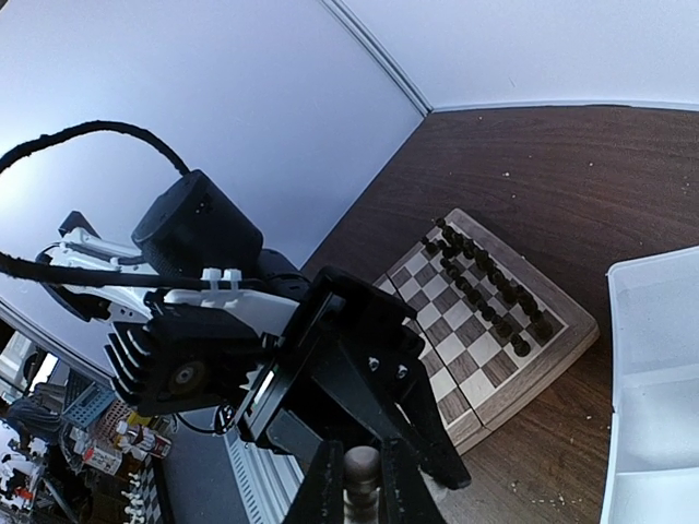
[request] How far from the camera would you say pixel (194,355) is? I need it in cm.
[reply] Approximately 11.1 cm.
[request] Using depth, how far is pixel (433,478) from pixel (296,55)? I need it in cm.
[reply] 83.8 cm
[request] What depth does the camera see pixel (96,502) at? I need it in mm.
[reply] Pixel (96,502) sits about 2019 mm away.
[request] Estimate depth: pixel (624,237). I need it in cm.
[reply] Maybe 33.2 cm.
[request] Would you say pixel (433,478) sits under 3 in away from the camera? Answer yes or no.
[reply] No.
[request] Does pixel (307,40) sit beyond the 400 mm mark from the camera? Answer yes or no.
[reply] Yes.
